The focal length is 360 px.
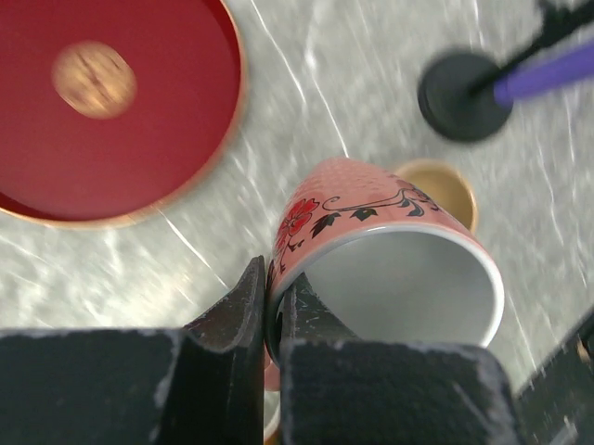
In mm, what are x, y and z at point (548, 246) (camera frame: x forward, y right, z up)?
(423, 297, -25)

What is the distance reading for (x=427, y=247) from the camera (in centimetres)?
15.3

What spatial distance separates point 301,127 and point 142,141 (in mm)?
164

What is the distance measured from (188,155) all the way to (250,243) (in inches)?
4.29

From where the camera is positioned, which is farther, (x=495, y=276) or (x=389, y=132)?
(x=389, y=132)

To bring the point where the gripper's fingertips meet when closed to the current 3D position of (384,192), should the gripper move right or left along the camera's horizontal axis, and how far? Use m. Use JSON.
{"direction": "right", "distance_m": 0.037}

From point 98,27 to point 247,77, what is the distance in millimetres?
157

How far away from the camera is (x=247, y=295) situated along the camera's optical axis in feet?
0.34

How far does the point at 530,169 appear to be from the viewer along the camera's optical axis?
429 millimetres

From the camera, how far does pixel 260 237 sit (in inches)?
14.81

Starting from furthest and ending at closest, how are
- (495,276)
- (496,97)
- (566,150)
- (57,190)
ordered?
(566,150) → (496,97) → (57,190) → (495,276)

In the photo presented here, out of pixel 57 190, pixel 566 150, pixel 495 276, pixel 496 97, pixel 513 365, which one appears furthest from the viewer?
pixel 566 150

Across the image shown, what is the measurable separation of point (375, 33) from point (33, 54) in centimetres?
36.0

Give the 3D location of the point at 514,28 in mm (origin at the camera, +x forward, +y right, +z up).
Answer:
(444, 271, 243)

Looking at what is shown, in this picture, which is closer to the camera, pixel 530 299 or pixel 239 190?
pixel 239 190

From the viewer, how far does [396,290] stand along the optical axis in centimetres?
16.6

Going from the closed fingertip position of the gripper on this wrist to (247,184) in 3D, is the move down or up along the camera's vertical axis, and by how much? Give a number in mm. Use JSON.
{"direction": "up", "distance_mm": 60}

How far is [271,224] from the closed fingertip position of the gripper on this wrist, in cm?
23.1

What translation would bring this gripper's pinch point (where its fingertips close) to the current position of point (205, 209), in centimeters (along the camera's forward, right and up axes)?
(22.2, -8.6, 3.4)

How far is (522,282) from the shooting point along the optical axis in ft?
1.36

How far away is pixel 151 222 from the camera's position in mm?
362

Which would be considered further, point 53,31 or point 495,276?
point 53,31

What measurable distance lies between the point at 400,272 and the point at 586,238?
1.317 ft

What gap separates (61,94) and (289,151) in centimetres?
23.3

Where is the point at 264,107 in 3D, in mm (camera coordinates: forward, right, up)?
(389, -34, 126)

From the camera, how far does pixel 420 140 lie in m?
0.41

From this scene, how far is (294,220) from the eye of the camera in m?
0.14
